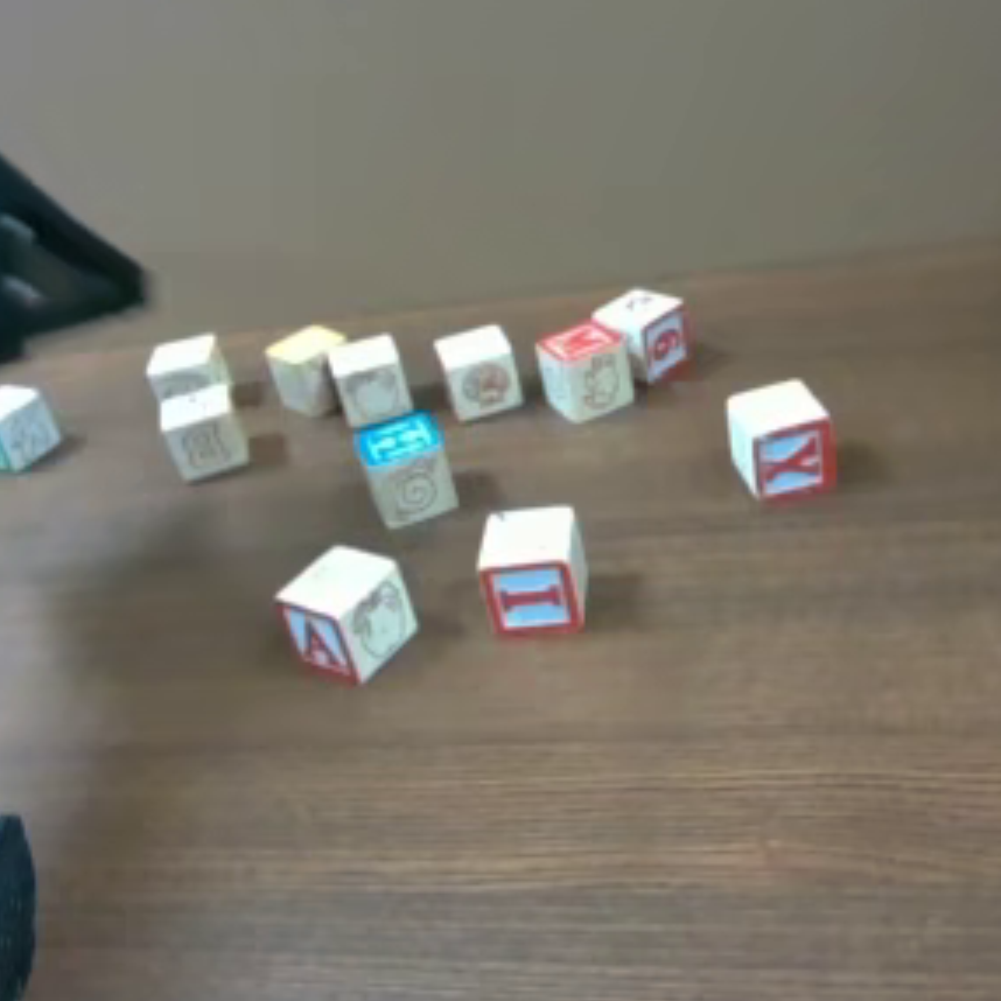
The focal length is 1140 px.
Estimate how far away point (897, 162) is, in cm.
55.5
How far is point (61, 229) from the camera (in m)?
0.371
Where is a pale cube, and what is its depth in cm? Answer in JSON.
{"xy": [12, 432], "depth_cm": 53.5}
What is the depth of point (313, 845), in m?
0.314
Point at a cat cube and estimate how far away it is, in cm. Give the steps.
Pixel: (782, 425)
Edges: (771, 385), (793, 495)
Apparent span = √((793 − 771)² + (495 − 385)²) = 112 px
Physical span ≈ 4.0 cm
Distance = focal length × physical span ÷ apparent span = 1140 × 4.0 ÷ 112 = 40.7 cm
